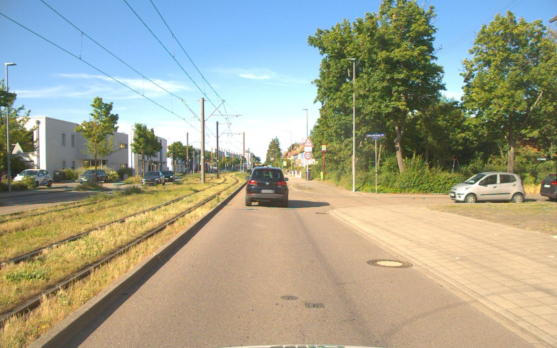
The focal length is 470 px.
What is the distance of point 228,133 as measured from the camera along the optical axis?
6081cm

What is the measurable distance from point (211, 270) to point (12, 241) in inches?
202

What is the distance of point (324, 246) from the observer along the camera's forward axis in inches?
391

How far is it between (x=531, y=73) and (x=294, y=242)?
1005 inches

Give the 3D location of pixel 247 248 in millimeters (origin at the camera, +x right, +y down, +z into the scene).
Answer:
(-719, 1468, 9334)

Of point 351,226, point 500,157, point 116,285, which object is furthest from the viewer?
point 500,157

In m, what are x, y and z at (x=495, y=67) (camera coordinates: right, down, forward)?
(13.21, -6.16, 29.15)

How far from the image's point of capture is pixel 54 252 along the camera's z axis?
8.43m

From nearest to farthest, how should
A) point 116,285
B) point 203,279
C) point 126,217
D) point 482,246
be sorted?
point 116,285, point 203,279, point 482,246, point 126,217

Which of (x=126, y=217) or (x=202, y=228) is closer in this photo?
(x=202, y=228)

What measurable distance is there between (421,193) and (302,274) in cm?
2486

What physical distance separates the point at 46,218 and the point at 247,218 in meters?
6.19

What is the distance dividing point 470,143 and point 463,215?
40.8 meters

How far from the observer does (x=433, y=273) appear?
24.3ft

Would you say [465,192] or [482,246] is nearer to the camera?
[482,246]

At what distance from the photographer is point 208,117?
4036 cm

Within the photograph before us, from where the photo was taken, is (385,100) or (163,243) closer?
(163,243)

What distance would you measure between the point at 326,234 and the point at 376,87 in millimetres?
20376

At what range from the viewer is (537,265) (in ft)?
24.1

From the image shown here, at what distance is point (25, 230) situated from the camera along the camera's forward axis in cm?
1225

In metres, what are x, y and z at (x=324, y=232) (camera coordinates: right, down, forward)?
(1.08, 1.52, 12.16)

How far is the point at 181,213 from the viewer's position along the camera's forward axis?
15.9 metres

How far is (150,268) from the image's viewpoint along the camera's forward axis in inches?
280
